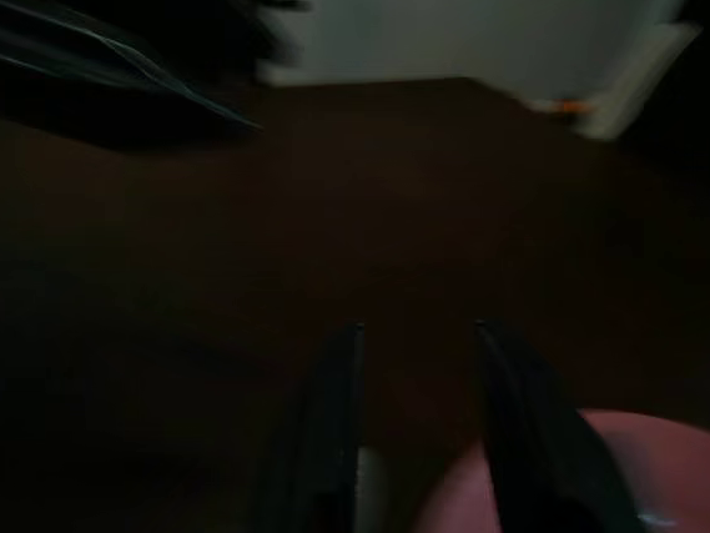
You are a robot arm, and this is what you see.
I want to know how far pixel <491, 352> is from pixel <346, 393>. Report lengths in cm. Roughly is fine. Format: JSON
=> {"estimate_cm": 3}
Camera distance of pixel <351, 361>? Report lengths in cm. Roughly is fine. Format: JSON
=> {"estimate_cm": 9}
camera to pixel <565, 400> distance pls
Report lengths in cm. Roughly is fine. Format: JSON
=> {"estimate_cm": 8}
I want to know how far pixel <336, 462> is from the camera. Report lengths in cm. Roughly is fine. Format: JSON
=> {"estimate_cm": 7}
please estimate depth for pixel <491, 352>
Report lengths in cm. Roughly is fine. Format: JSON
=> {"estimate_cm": 9}
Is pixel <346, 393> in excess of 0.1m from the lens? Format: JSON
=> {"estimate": false}
